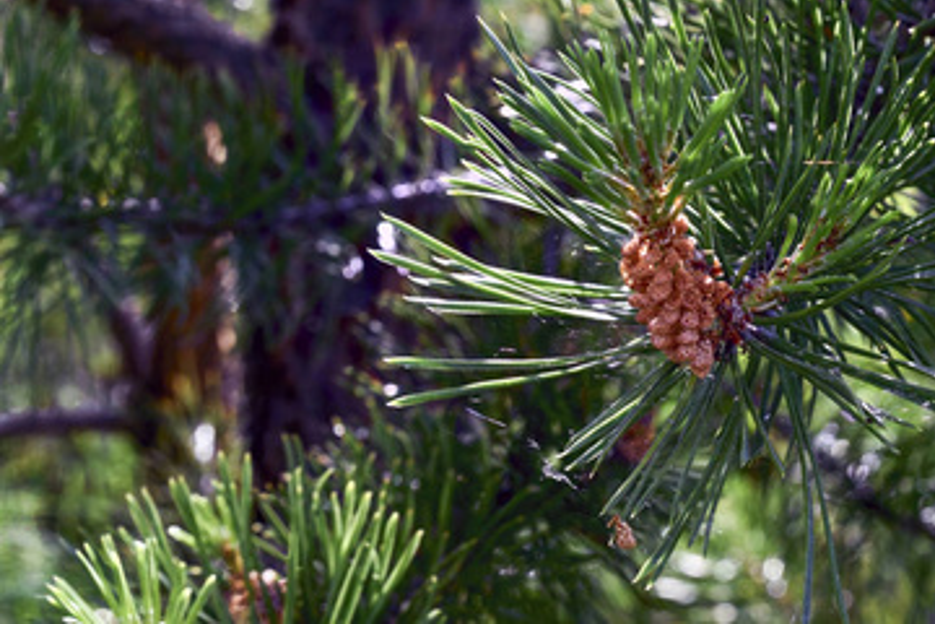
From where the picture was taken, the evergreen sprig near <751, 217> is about 363 millimeters away.
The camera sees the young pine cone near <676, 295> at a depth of 333 millimeters.
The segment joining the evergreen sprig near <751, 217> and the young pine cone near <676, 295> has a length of 39 millimeters.
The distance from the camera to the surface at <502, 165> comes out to 333 millimeters.
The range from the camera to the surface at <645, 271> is 331 millimeters.
